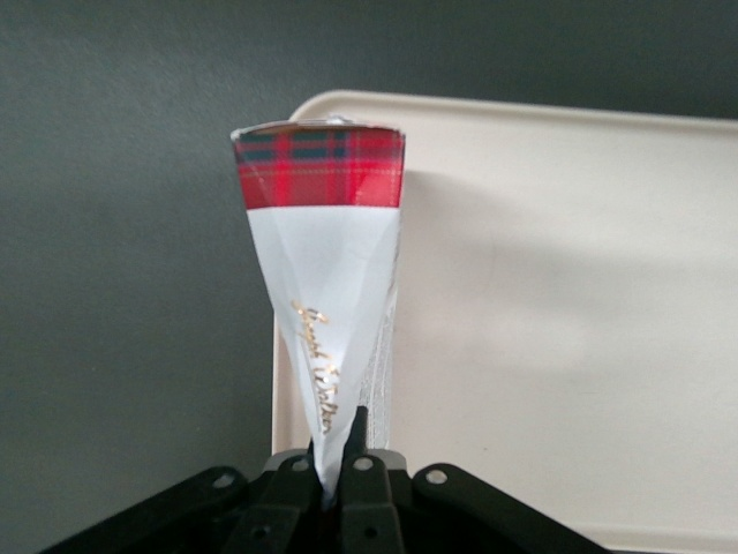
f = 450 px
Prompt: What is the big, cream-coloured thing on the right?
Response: A tray

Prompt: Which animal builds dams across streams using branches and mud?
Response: Beavers build dams out of branches and mud.

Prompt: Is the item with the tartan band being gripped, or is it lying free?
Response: Being gripped

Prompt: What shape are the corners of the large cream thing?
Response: Rounded

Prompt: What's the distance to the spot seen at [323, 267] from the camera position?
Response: 115 millimeters

